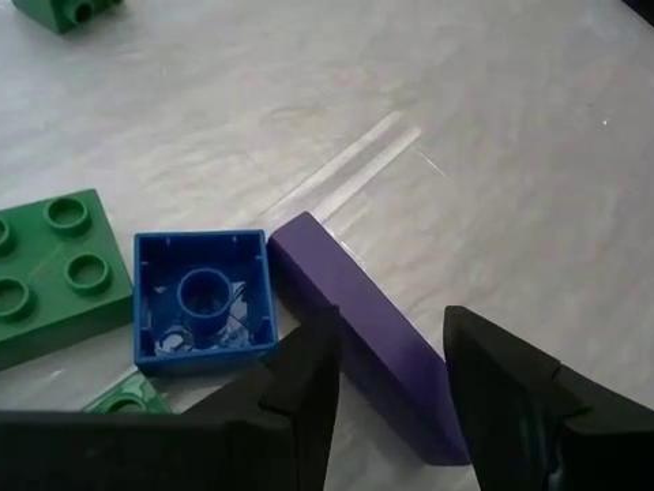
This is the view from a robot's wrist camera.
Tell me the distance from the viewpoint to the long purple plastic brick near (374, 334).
11.3cm
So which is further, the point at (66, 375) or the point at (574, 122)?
the point at (574, 122)
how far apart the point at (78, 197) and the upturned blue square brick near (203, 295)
3.8cm
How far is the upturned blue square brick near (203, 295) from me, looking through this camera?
10.9cm
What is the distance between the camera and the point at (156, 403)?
9.5cm
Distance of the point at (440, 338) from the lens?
14.1cm
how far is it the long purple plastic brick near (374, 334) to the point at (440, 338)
3.7cm
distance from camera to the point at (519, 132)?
19.9cm
